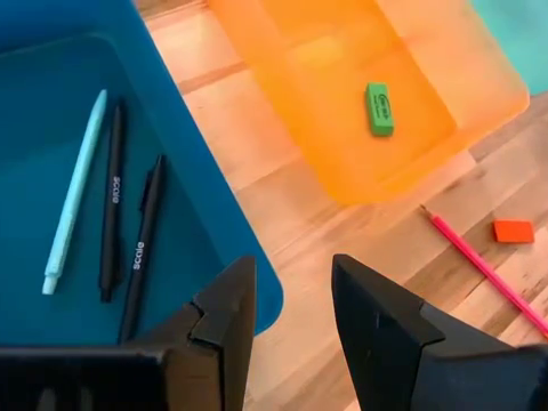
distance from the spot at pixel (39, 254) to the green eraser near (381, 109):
12 in
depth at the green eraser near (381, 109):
13 in
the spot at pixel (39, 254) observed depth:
9 in
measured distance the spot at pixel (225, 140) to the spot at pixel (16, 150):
6 in
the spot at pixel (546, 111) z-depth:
16 in
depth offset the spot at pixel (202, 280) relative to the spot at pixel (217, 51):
-2 in
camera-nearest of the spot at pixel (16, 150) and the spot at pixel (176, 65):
the spot at pixel (16, 150)
